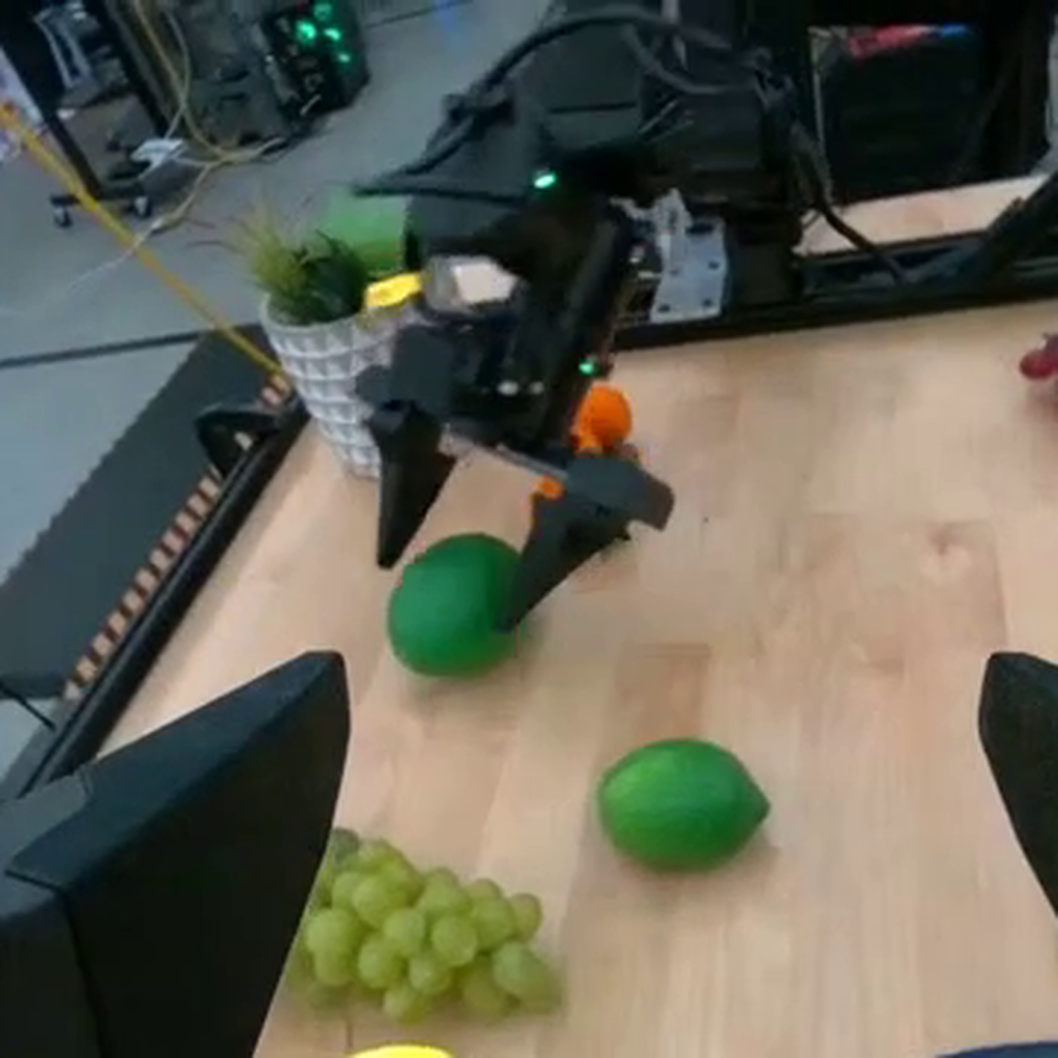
[request] What gripper opening do I need for the green lime located at (x=680, y=797)?
[reply] roughly 58 mm
[request] depth from camera for the green lime located at (x=680, y=797)
[reply] roughly 382 mm
